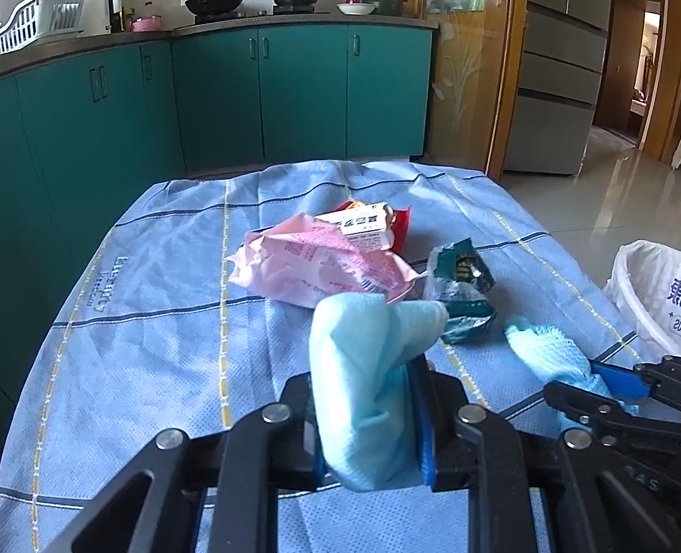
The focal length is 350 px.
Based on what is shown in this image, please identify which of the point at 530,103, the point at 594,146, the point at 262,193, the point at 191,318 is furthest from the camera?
the point at 594,146

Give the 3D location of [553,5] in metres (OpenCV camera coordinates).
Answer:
(1.061, -1.392, 1.135)

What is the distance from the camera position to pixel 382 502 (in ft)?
0.53

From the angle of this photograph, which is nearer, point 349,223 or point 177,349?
point 177,349

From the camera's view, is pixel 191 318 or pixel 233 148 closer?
pixel 191 318

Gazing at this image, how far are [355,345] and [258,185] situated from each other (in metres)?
0.40

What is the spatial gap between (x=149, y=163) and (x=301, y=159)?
2.659 feet

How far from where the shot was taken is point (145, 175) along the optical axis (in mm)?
1144

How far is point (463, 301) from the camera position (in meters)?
0.22

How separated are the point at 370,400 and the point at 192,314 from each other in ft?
0.78

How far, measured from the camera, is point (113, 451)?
17.3 cm

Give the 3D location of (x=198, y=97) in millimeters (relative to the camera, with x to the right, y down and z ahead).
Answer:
(-707, -853, 1439)

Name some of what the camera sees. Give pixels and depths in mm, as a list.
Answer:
- face mask (362, 379): 78 mm

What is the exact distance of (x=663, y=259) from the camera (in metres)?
0.38

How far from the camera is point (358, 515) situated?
0.15 metres

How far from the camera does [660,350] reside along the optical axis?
0.795 feet

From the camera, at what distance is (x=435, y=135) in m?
1.65

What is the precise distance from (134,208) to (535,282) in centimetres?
48.8
